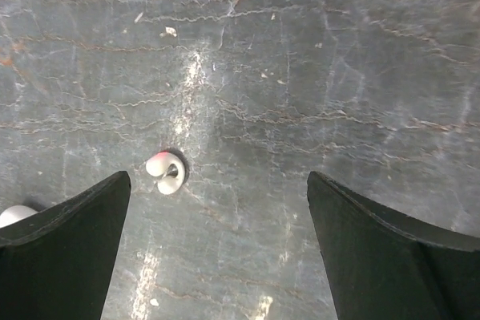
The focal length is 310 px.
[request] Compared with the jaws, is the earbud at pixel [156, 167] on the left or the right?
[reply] Going by the photo, left.
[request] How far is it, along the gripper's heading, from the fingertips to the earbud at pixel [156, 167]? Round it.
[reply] Around 4 cm to go.
